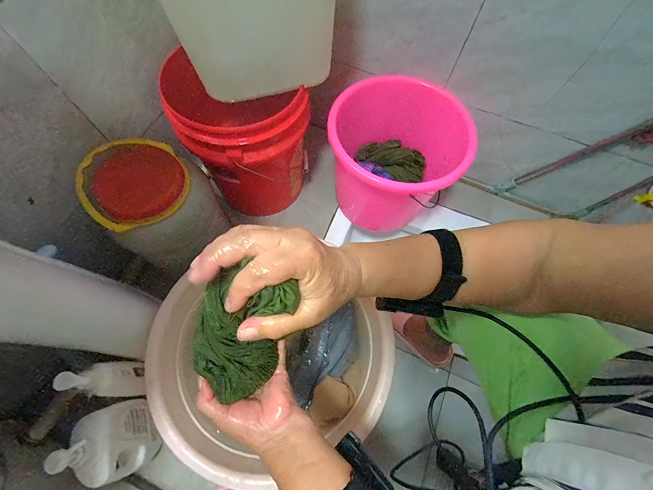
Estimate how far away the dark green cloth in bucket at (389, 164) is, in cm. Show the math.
Edge pixels: (355, 153), (424, 174)
Actual size ≈ 21.9 cm
Apparent size = √((424 - 355)² + (174 - 153)²) = 72 px
Focal length ≈ 300 px
Distance = focal length × actual size / apparent size = 300 × 21.9 / 72 = 91.2 cm
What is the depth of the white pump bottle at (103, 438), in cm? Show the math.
Edge pixels: (44, 470), (154, 426)
Actual size ≈ 21.8 cm
Apparent size = √((154 - 44)² + (470 - 426)²) = 118 px
Distance = focal length × actual size / apparent size = 300 × 21.8 / 118 = 55.4 cm
